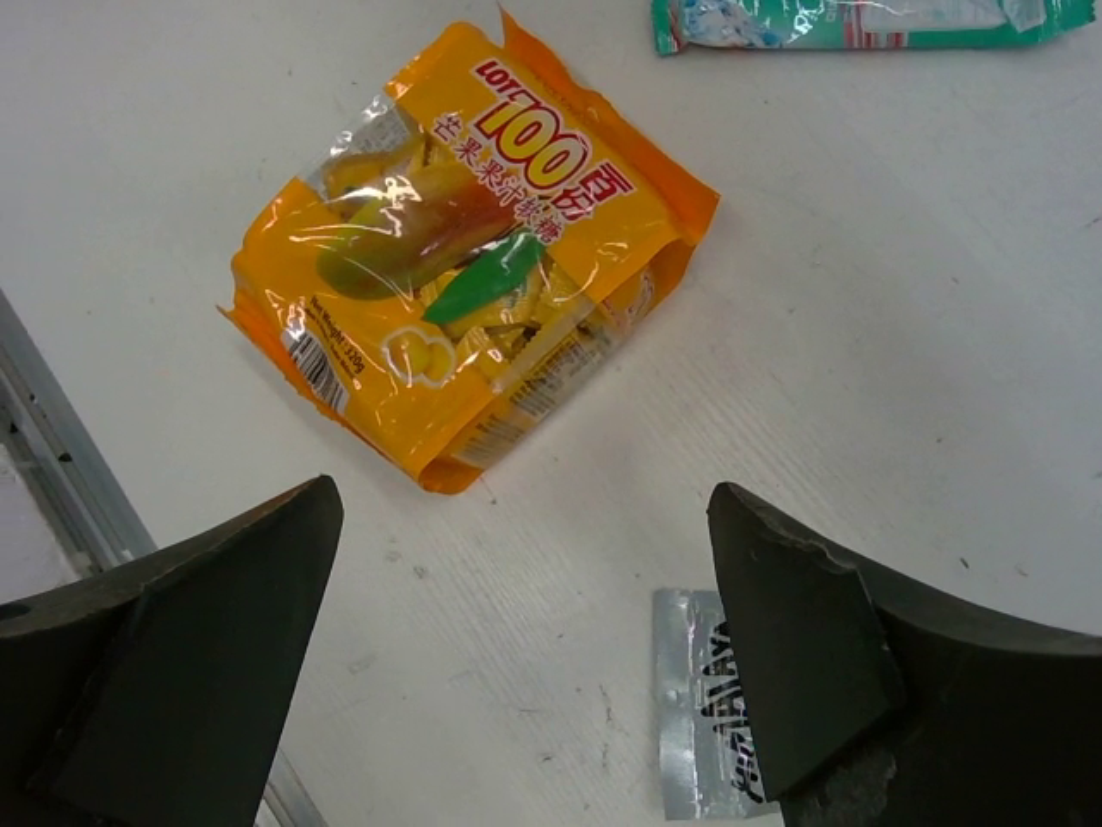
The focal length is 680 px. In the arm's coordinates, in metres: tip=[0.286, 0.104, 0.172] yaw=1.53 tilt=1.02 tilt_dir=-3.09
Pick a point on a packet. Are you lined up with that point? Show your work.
Packet: pixel (479, 240)
Where the gripper would land if it went straight down: (589, 505)
Error right in the picture: about -0.037 m
Error up in the picture: about 0.101 m
Picture right, in the arm's axes = (cos(yaw), sin(yaw)) = (cos(1.53), sin(1.53)) = (0.041, 0.999)
Picture up, in the arm's axes = (-sin(yaw), cos(yaw)) = (-0.999, 0.041)
Move = error right * picture right + error up * picture up = -0.037 * (0.041, 0.999) + 0.101 * (-0.999, 0.041) = (-0.102, -0.033) m
Target = tip + move = (0.286, 0.104) + (-0.102, -0.033) = (0.184, 0.071) m
Length of the move = sqrt((-0.102)^2 + (-0.033)^2) = 0.107 m
Lined up (within 0.02 m)? 0.107 >= 0.02, so no
